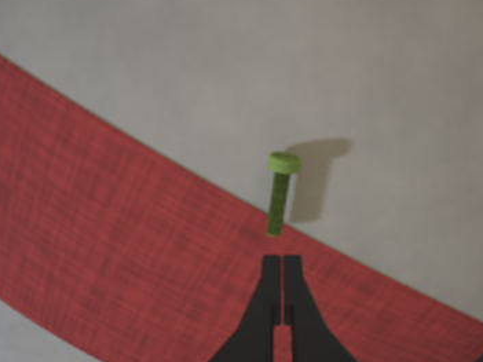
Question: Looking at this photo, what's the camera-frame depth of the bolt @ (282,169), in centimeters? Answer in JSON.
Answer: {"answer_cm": 21.1}

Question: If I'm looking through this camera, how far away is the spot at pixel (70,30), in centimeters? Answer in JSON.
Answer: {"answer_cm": 21.3}

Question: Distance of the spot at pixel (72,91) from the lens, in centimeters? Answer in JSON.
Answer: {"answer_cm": 22.6}

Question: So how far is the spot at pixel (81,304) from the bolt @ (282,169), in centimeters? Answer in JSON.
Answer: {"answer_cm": 20.2}

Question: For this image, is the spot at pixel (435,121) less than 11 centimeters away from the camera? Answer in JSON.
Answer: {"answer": false}

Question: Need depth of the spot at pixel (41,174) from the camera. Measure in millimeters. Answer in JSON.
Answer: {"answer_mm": 246}

